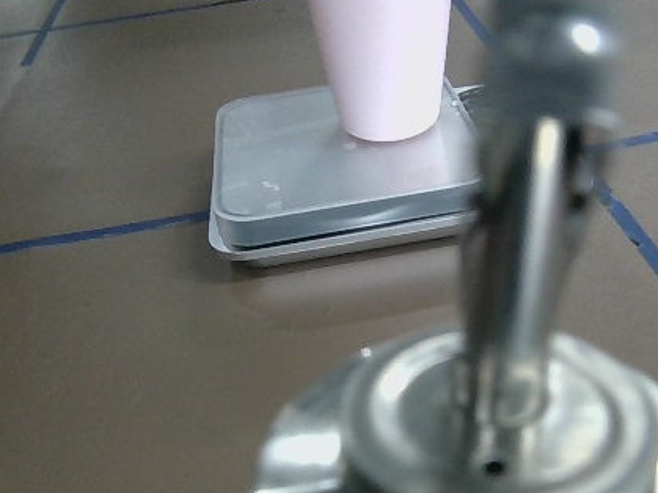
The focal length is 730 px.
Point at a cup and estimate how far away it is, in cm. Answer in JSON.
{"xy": [377, 0], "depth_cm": 33.7}
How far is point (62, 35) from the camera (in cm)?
71.4
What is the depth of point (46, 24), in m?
0.74
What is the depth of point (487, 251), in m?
0.13
